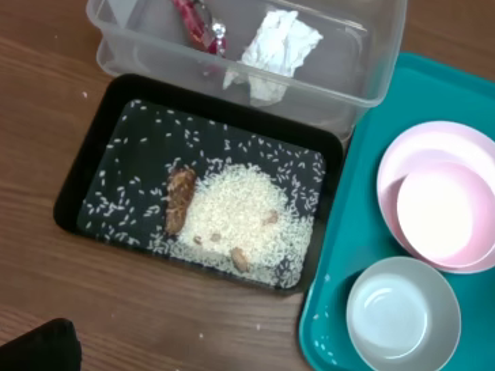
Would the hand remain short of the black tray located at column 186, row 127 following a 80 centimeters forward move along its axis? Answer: no
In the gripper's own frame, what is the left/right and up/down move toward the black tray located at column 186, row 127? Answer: left: 12.4 centimeters, then down: 9.1 centimeters
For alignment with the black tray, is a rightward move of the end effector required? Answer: no
